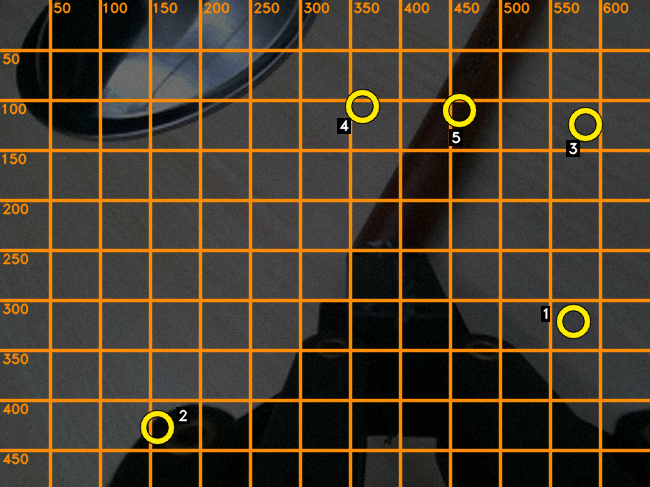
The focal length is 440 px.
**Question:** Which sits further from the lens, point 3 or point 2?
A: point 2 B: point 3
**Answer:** B: point 3

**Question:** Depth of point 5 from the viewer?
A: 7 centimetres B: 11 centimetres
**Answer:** B: 11 centimetres

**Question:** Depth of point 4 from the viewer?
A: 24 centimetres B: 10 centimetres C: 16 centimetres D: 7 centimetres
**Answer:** C: 16 centimetres

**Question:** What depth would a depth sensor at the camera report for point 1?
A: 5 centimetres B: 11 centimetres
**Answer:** B: 11 centimetres

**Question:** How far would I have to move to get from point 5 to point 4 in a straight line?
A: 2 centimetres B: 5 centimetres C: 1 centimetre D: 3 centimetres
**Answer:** B: 5 centimetres

